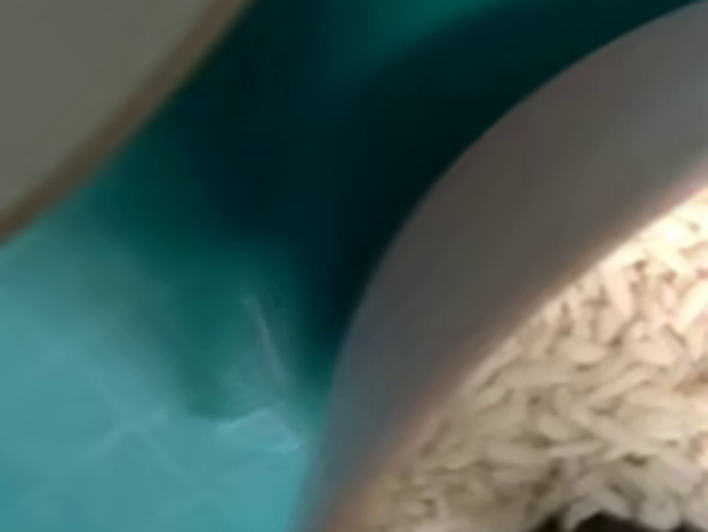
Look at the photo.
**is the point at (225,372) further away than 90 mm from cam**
Yes.

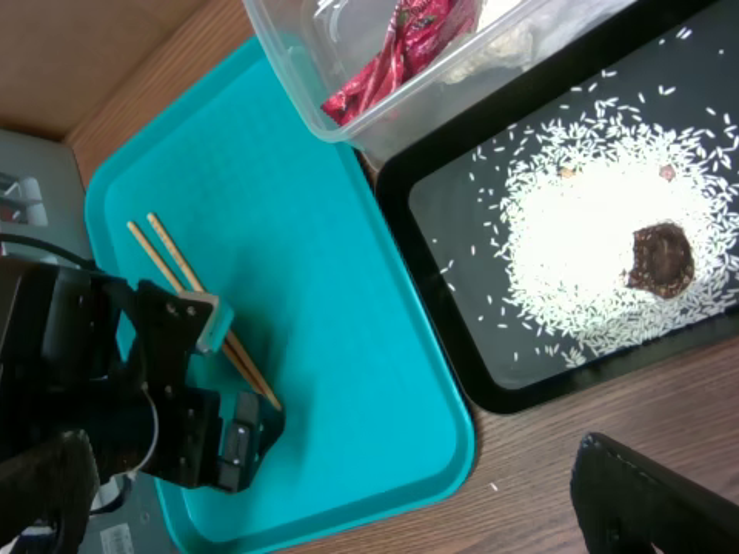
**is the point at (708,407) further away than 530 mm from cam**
No.

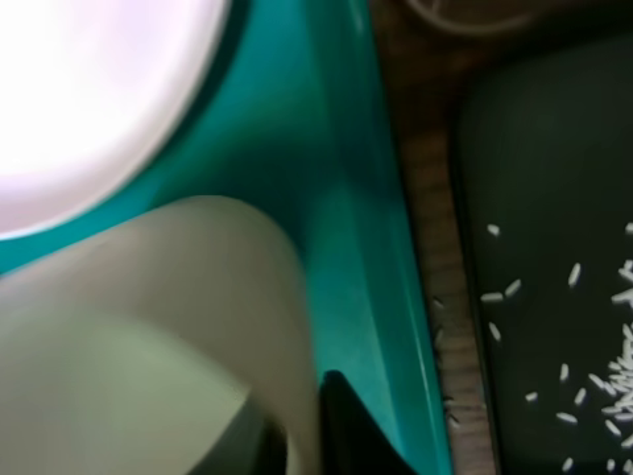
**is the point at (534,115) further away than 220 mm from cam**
No.

